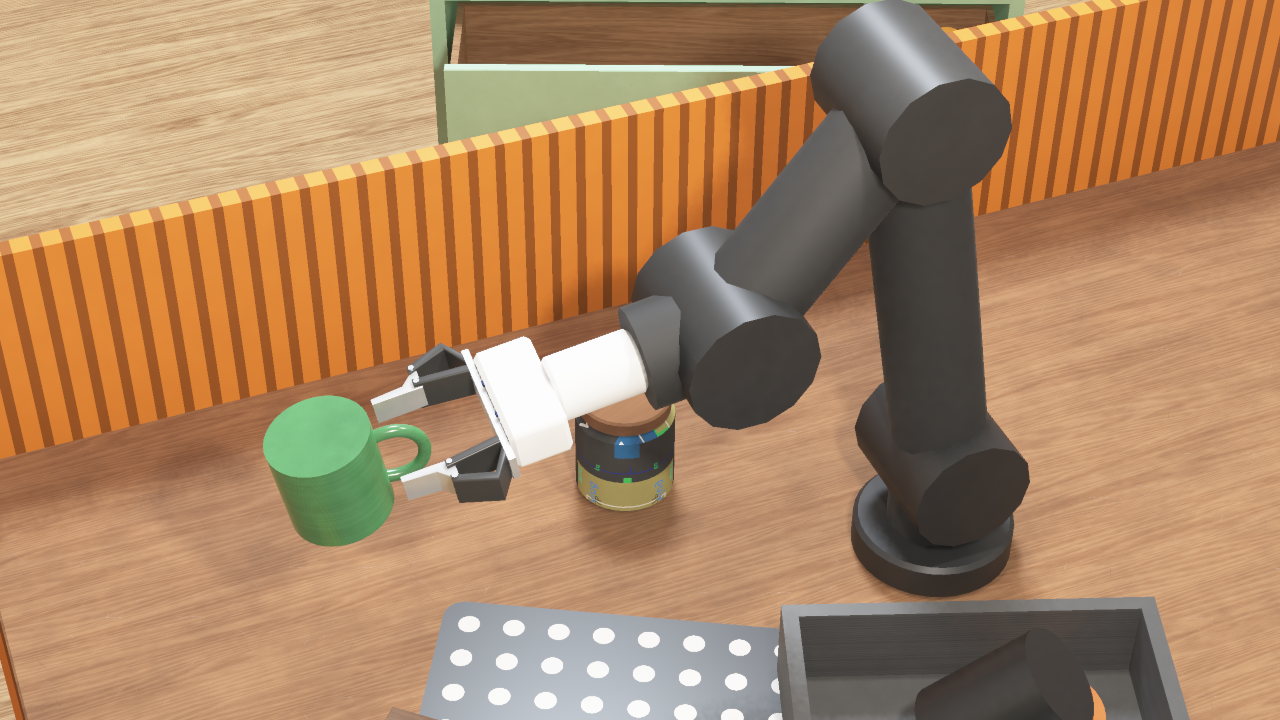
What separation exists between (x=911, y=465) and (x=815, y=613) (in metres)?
0.15

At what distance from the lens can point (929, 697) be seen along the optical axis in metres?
1.69

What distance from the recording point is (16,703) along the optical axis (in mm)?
2221

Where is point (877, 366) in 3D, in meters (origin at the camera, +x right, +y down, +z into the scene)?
(0.225, 0.006, 2.134)

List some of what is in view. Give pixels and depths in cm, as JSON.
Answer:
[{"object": "mug", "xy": [336, 468], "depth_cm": 158.6}]

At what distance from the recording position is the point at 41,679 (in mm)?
1829

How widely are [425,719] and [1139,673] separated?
0.57 metres

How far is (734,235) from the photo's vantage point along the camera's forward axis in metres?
1.65

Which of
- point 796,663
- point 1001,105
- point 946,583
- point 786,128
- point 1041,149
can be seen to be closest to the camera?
point 1001,105

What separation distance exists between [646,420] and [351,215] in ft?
1.09

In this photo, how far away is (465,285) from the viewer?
2113 mm

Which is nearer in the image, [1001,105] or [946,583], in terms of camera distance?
[1001,105]

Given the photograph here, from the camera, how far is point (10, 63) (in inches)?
155.58

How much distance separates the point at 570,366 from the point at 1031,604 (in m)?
0.44

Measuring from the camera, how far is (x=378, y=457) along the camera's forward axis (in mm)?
1625

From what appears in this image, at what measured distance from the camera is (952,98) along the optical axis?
1565 mm

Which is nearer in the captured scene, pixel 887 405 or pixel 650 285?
pixel 650 285

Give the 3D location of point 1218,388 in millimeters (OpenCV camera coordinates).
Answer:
(543, 27, 2112)
